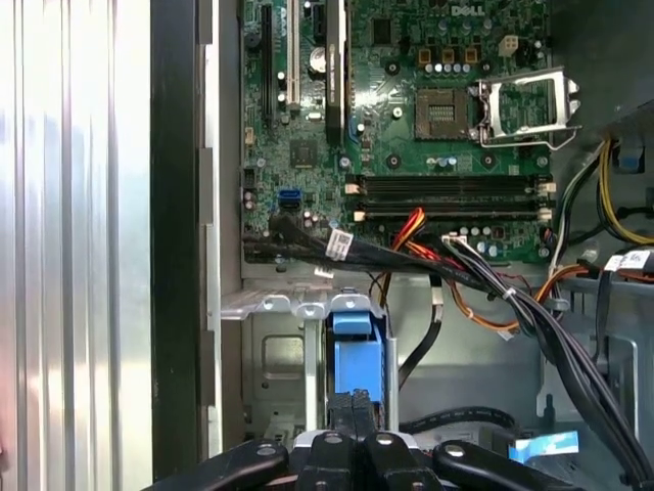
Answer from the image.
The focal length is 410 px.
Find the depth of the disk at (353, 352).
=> 18.0 centimeters
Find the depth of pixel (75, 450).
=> 33.7 centimeters
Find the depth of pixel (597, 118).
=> 27.5 centimeters
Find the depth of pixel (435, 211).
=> 31.2 centimeters
